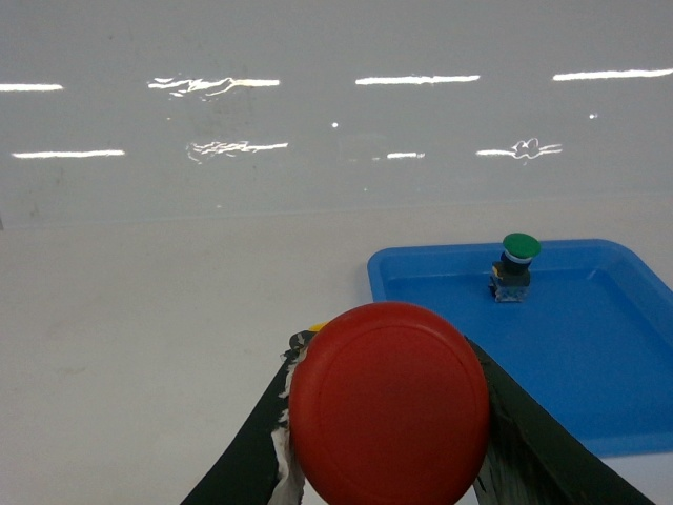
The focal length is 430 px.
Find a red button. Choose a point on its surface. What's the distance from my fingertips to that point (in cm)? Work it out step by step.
Where the fingertips would meet: at (382, 360), depth ~ 10.0 cm
Red button: at (389, 394), depth ~ 7.3 cm
Forward = object depth - fingertip depth = 7.3 - 10.0 = -2.7 cm
Right of the fingertips ~ -0.1 cm
Down from the fingertips ~ 0.0 cm
Straight-line distance = sqrt(forward**2 + right**2 + down**2) = sqrt((-2.7)**2 + (-0.1)**2 + 0.0**2) = 2.7 cm
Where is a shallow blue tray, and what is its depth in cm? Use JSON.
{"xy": [587, 342], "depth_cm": 44.3}
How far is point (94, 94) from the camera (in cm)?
55.6
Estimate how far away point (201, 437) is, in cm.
36.9
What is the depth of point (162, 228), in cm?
60.1
